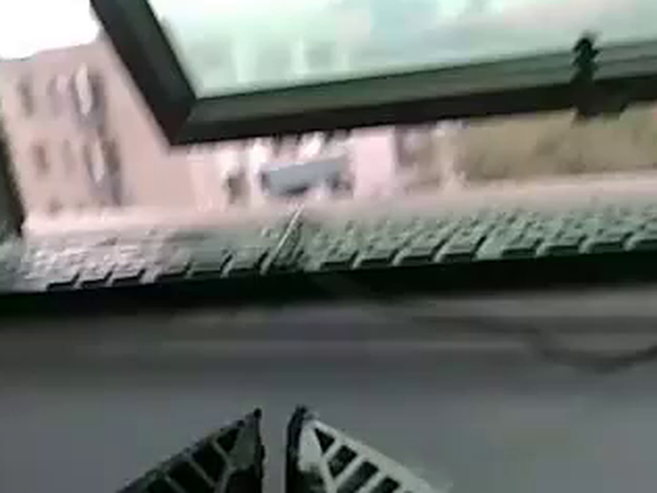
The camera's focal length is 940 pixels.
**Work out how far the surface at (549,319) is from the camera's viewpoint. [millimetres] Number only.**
436

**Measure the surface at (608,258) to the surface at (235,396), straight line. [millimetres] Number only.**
202

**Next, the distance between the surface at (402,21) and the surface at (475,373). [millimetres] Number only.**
239

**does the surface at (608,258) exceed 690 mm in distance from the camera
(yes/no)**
No

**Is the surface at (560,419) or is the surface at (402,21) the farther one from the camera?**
surface at (402,21)

